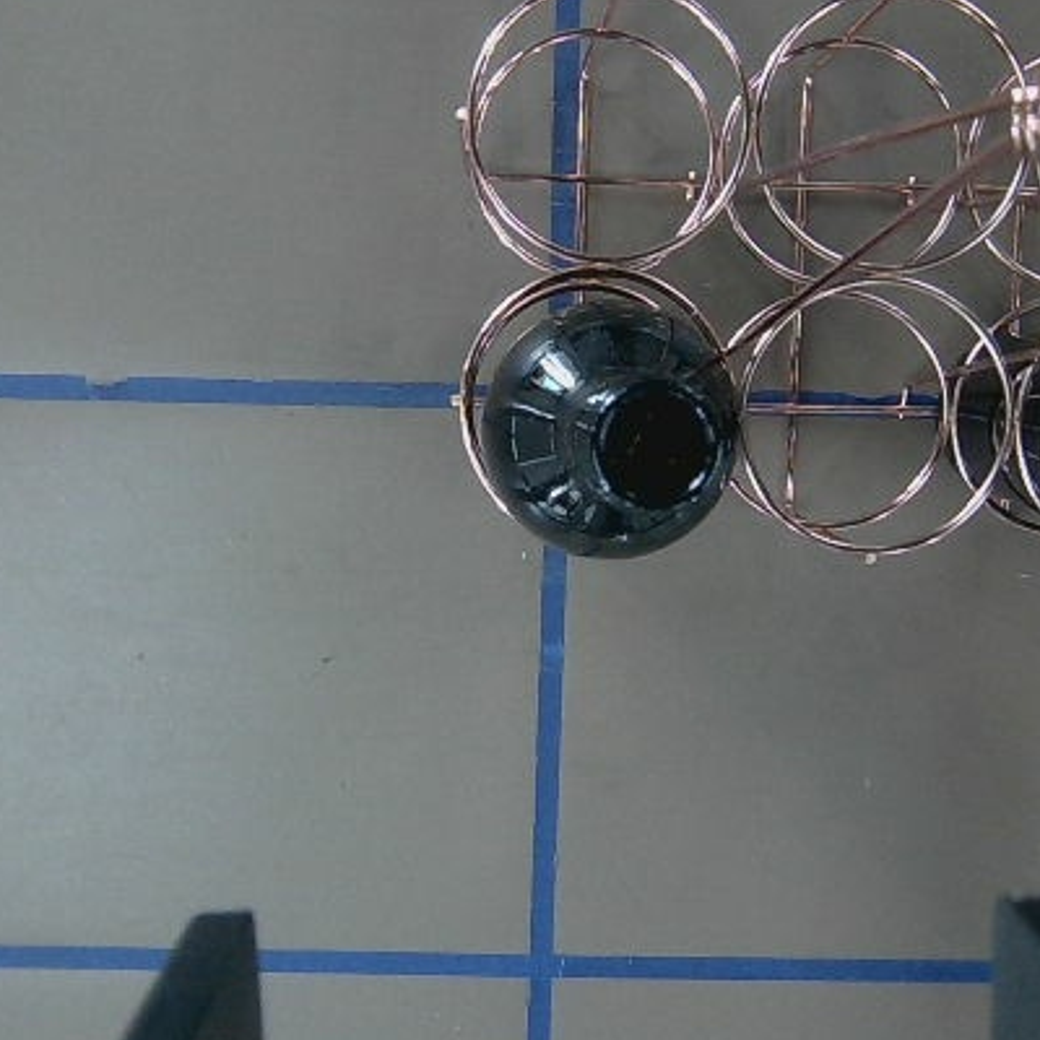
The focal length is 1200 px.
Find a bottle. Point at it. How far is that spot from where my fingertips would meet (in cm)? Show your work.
Where the fingertips would meet: pixel (619, 930), depth ≈ 16.0 cm
Bottle: pixel (612, 401), depth ≈ 23.1 cm
Forward = object depth − fingertip depth = 23.1 − 16.0 = 7.1 cm
Right of the fingertips ≈ 0.3 cm
Down from the fingertips ≈ -7.5 cm
Distance = √(forward² + right² + down²) = √(7.1² + 0.3² + (-7.5)²) = 10.3 cm
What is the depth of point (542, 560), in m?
0.490
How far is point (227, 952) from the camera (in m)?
0.132
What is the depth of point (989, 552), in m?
0.492
